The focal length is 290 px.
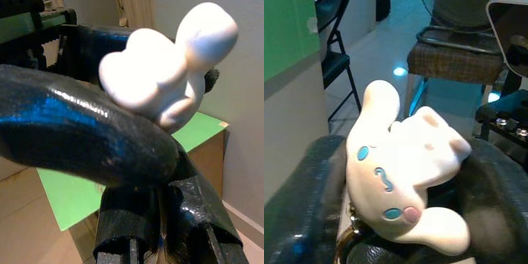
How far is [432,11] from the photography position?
1.237 meters

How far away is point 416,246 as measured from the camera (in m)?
0.099

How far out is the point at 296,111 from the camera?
849 millimetres

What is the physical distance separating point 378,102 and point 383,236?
0.044 m

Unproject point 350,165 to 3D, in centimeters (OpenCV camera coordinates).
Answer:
(-1.3, 1.0, 8.3)

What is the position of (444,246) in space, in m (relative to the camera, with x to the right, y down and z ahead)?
(0.014, 0.033, 0.086)

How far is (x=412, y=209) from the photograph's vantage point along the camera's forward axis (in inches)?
3.20

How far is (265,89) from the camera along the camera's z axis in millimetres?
705

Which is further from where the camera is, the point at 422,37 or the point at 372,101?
the point at 422,37

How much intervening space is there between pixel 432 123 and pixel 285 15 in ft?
2.290

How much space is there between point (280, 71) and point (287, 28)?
11.1cm

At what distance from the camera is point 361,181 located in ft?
0.265

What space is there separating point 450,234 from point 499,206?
2.0cm

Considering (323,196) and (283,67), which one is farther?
(283,67)

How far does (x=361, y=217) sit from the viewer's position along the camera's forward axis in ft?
0.278

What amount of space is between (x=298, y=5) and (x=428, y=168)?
74.6 centimetres

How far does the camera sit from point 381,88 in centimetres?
10.7

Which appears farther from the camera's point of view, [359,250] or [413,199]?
[359,250]

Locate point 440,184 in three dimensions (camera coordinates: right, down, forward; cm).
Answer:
(1.3, 1.6, 9.0)

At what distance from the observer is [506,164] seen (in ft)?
0.265

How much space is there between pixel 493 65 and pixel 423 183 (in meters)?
1.104

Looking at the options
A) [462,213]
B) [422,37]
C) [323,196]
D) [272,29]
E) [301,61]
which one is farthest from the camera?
[422,37]

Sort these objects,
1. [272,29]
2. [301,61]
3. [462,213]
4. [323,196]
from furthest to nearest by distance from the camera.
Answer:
[301,61] → [272,29] → [462,213] → [323,196]
